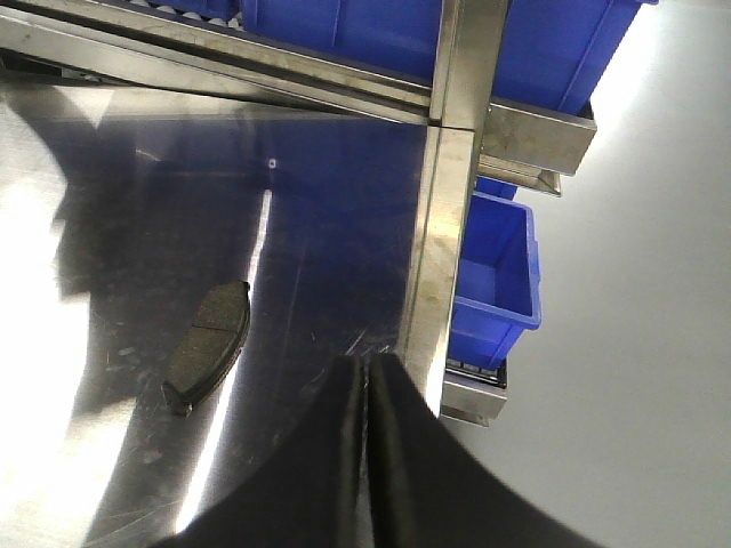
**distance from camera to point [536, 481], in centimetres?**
118.3

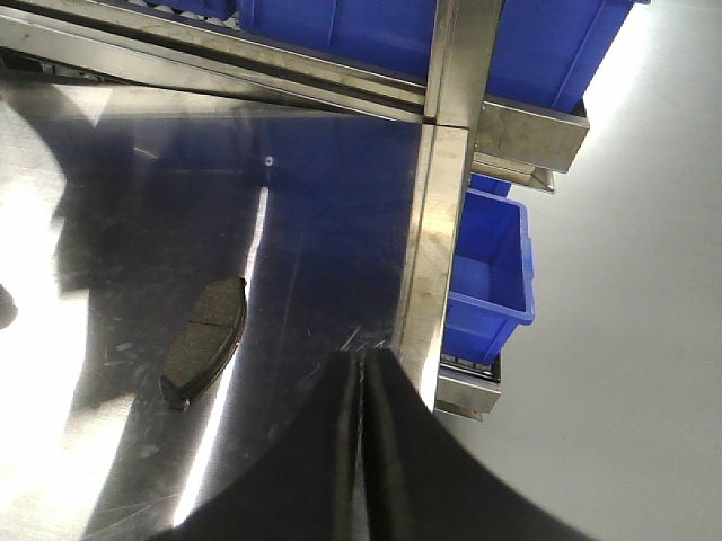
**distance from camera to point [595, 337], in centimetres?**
147.7

